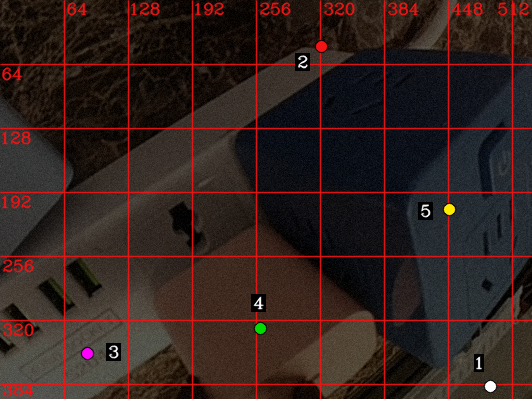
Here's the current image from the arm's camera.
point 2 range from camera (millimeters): 161
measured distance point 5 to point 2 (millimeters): 104
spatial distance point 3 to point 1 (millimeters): 452
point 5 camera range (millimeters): 78
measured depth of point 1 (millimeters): 411
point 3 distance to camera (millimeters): 111
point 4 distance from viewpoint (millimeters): 93
